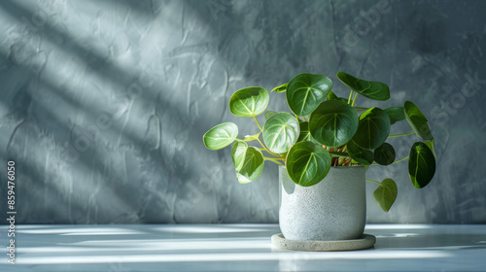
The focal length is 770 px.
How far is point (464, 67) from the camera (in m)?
1.393
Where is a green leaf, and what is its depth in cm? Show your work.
Pixel: (365, 86)
Opposite edges: (337, 76), (389, 96)
Size in the image = √((389 − 337)² + (96 − 76)²) = 56 px
Physical size ≈ 7.8 cm
Depth = focal length × physical size ÷ size in the image = 770 × 7.8 ÷ 56 = 107.2 cm
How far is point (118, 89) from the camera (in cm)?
141.6
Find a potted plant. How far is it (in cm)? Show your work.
Pixel: (324, 152)
Opposite edges: (203, 136), (434, 167)
Size in the image = √((434 − 203)² + (167 − 136)²) = 233 px
Physical size ≈ 32.9 cm
Depth = focal length × physical size ÷ size in the image = 770 × 32.9 ÷ 233 = 108.7 cm
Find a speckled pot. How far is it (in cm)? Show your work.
Pixel: (324, 206)
Opposite edges: (279, 216), (364, 197)
Size in the image = √((364 − 279)² + (216 − 197)²) = 87 px
Physical size ≈ 12.4 cm
Depth = focal length × physical size ÷ size in the image = 770 × 12.4 ÷ 87 = 109.7 cm
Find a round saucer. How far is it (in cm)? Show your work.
Pixel: (324, 244)
Opposite edges: (272, 244), (373, 244)
Size in the image = 373 − 272 = 101 px
Physical size ≈ 14.4 cm
Depth = focal length × physical size ÷ size in the image = 770 × 14.4 ÷ 101 = 109.8 cm
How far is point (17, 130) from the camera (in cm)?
141.7
